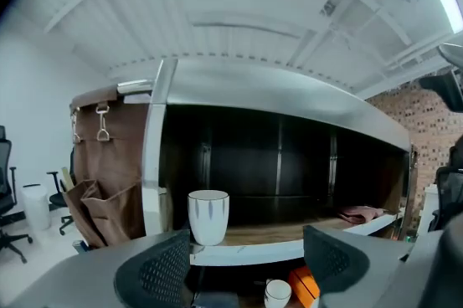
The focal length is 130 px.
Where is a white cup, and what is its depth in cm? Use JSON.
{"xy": [208, 216], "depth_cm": 20.3}
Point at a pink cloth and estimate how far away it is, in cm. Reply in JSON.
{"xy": [359, 213], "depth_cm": 29.3}
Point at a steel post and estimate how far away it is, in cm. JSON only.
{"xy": [156, 164], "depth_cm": 15.4}
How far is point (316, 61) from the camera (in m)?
1.826
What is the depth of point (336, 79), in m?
2.170
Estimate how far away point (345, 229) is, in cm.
22.7
